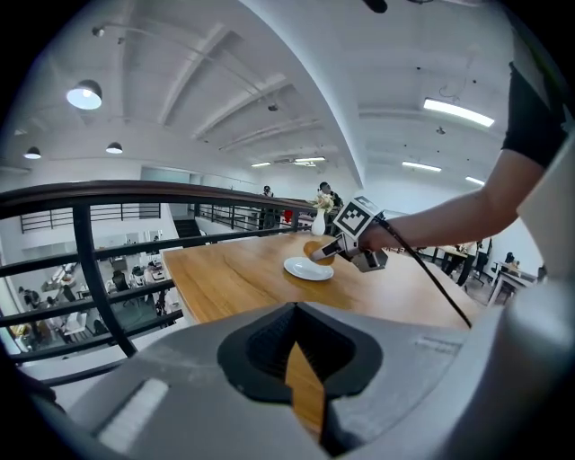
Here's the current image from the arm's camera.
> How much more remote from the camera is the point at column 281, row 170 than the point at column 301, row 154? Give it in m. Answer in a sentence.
My estimate is 0.79 meters.
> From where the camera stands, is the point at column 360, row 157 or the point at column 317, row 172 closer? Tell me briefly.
The point at column 360, row 157, it seems.
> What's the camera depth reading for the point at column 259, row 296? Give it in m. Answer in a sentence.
It's 0.25 meters away.
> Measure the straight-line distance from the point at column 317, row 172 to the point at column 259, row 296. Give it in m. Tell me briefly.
Estimated: 5.48 meters.
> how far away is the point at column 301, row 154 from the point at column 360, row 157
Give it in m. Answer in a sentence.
I'd say 2.35 meters.
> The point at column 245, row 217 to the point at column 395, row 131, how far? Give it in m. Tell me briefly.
roughly 4.64 meters
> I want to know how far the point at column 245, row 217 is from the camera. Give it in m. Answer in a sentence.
The depth is 3.70 meters.
